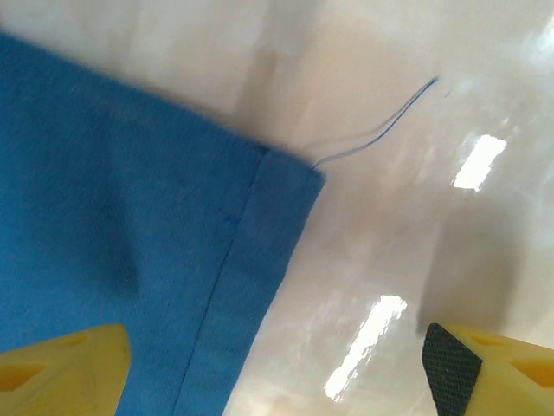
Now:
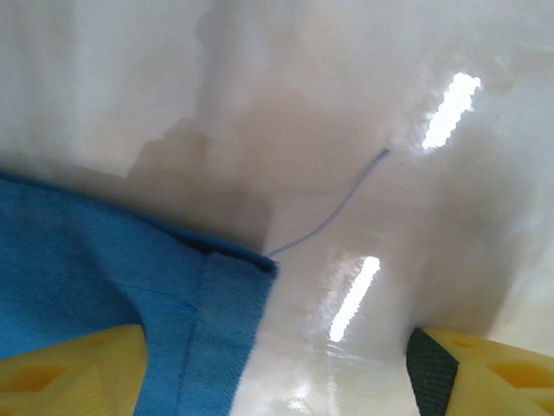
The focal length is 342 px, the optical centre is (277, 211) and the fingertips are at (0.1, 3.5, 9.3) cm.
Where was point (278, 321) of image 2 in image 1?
[310, 255]
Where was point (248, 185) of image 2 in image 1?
[306, 104]
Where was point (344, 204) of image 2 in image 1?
[388, 129]
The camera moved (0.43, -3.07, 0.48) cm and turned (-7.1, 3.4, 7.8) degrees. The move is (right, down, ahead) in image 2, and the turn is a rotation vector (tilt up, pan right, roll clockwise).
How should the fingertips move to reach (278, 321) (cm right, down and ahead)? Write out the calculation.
Match in image 1: (310, 255)
Lens distortion: small
Corrected for the turn = (310, 255) rotated by (7.1, -3.4, -7.8) degrees = (292, 209)
Disparity in y = 209 - 321 = -112 px
Pixels from centre = 209 - 211 = -2 px
Depth = (focal length × move down - pixels from centre × move ahead) / disparity = (342 × (-3.07) - (-2) × 0.48) / (-112) = (-1049.94 - (-0.96)) / (-112) = -1048.98 / (-112) = 9.4 cm
Right of the camera = (x - centre x) × depth / focal length = (278 - 277) × 9.4 / 342 = 0.0 cm
Down from the camera = (y - centre y) × depth / focal length = (321 - 211) × 9.4 / 342 = 3.0 cm
Offset = (right, down, depth) - fingertips = (0.0, 3.0, 9.4) - (0.1, 3.5, 9.3) = (-0.1, -0.5, 0.1) cm
Is that point where the fingertips would close? yes
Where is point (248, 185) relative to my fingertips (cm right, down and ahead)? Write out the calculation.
Match in image 1: (306, 104)
Lens distortion: small
Corrected for the turn = (306, 104) rotated by (7.1, -3.4, -7.8) degrees = (268, 54)
Disparity in y = 54 - 185 = -131 px
Pixels from centre = 54 - 211 = -157 px
Depth = (focal length × move down - pixels from centre × move ahead) / disparity = (342 × (-3.07) - (-157) × 0.48) / (-131) = (-1049.94 - (-75.36)) / (-131) = -974.58 / (-131) = 7.4 cm
Right of the camera = (x - centre x) × depth / focal length = (248 - 277) × 7.4 / 342 = -0.6 cm
Down from the camera = (y - centre y) × depth / focal length = (185 - 211) × 7.4 / 342 = -0.6 cm
Offset = (right, down, depth) - fingertips = (-0.6, -0.6, 7.4) - (0.1, 3.5, 9.3) = (-0.7, -4.1, -1.9) cm
Is that point where the fingertips would close? no
